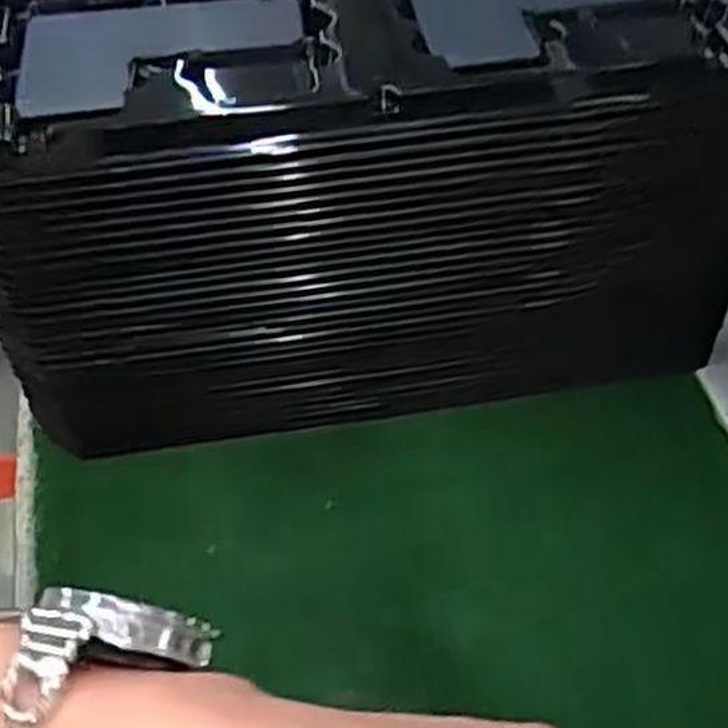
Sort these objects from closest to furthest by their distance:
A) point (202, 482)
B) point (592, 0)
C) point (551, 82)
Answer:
point (551, 82) < point (592, 0) < point (202, 482)

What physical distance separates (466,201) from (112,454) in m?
0.186

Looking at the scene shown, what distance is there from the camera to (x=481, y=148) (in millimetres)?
326

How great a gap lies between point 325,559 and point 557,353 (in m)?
0.132

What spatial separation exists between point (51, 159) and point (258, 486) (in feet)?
0.531

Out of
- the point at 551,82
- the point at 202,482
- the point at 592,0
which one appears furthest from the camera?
the point at 202,482

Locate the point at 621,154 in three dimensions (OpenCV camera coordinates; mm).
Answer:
(90, -74, 337)

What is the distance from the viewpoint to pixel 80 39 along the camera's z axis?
1.147ft

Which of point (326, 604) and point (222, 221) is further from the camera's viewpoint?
point (326, 604)

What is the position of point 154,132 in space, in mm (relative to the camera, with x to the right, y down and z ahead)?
(-64, -71, 300)

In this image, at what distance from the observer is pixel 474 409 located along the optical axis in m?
0.429

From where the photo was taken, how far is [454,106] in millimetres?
311

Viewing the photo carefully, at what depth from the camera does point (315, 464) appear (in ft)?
1.347

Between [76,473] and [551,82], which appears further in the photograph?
[76,473]

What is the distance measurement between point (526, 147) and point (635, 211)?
0.058 m

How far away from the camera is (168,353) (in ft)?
1.247

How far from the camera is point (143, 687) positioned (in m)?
0.229

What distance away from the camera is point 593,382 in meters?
0.429

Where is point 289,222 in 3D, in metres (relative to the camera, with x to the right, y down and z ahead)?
(-0.026, -0.050, 0.341)

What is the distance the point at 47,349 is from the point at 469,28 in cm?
19.2

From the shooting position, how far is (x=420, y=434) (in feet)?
1.378

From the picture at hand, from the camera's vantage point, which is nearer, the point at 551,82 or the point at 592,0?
the point at 551,82

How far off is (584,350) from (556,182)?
3.75 inches
